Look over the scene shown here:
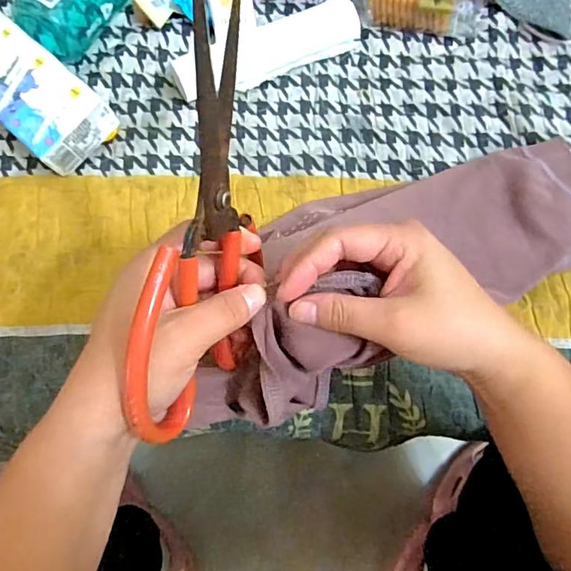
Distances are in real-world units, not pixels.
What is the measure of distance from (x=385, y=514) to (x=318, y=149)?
0.55 metres

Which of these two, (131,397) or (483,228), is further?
(483,228)

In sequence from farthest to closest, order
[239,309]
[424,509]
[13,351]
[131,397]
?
[424,509], [13,351], [239,309], [131,397]

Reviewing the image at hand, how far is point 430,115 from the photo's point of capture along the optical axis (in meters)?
0.46

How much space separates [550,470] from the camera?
0.846 feet

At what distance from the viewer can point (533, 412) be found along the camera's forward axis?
9.90 inches

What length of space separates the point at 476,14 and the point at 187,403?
0.48 meters

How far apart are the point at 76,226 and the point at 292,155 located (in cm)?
20.3

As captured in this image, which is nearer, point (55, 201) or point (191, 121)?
point (55, 201)

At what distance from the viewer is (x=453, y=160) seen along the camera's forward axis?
443 mm

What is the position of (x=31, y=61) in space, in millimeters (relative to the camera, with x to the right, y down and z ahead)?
(-225, -199, 413)

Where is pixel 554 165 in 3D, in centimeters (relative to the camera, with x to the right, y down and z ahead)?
(22.6, -10.2, 40.2)

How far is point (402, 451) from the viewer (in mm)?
736

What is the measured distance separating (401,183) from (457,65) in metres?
0.15

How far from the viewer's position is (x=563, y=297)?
396mm

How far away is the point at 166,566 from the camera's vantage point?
69.2cm

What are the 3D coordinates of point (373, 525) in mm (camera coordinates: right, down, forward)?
(128, 347, 730)

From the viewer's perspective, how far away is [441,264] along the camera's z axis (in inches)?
9.33

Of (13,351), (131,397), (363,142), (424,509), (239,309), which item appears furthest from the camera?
(424,509)

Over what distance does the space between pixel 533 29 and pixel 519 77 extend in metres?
0.06

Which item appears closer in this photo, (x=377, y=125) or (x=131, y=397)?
(x=131, y=397)

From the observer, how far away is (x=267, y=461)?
2.502ft

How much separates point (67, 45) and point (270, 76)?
0.679 ft
